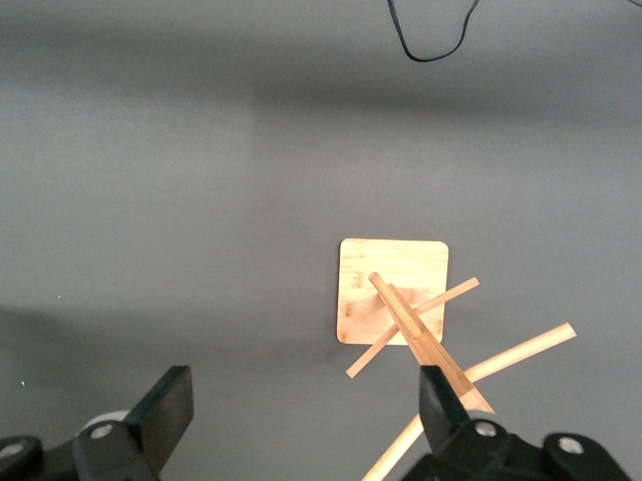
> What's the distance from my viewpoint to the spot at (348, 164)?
58.0 cm
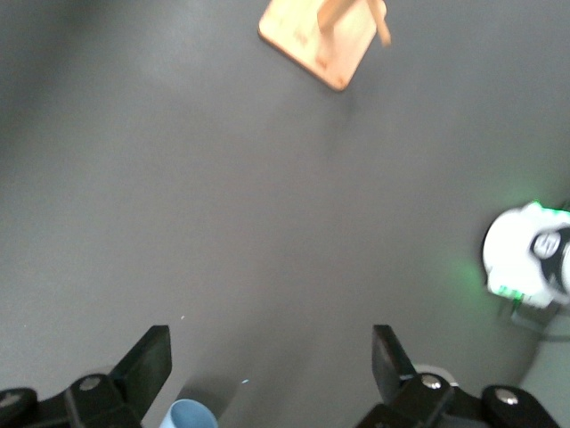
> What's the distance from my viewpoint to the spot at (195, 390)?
54.5 cm
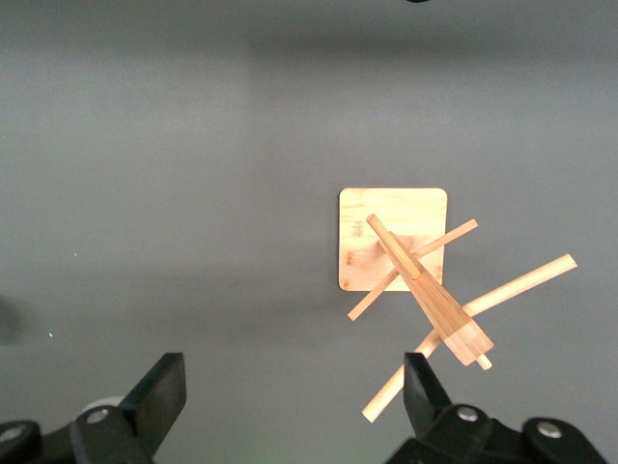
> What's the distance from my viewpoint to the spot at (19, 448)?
9.2 cm
